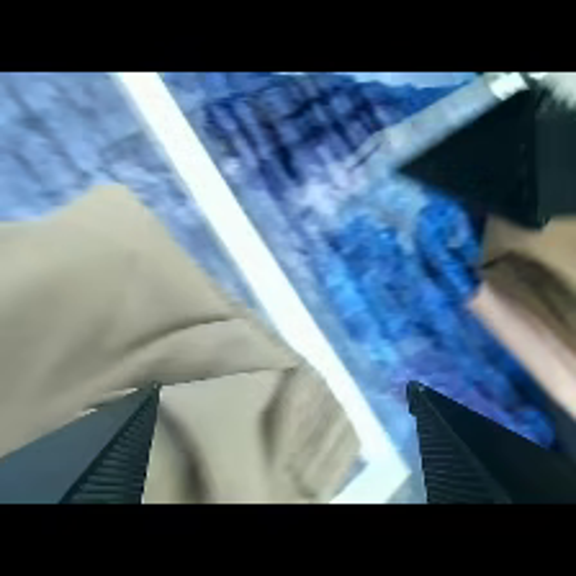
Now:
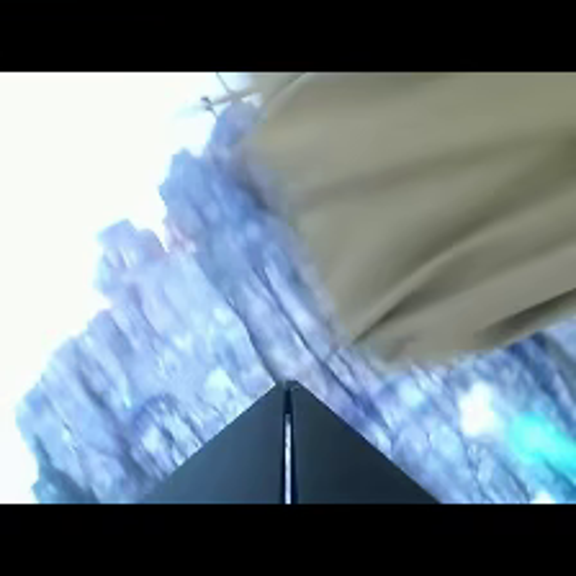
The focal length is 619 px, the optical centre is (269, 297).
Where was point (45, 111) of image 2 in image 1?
out of view
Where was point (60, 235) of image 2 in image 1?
out of view
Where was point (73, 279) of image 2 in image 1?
out of view
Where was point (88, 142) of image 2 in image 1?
out of view
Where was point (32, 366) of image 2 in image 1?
out of view
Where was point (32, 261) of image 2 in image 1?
out of view
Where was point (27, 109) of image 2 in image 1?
out of view
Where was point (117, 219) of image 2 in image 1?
out of view
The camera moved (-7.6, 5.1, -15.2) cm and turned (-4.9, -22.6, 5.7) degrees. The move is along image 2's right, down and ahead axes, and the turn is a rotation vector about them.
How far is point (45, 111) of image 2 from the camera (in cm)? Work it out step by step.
Same point in image 1: out of view, so can't triangulate
Depth by eye ≈ 50.5 cm
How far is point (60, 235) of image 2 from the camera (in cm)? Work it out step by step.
Same point in image 1: out of view, so can't triangulate
Depth by eye ≈ 48.2 cm
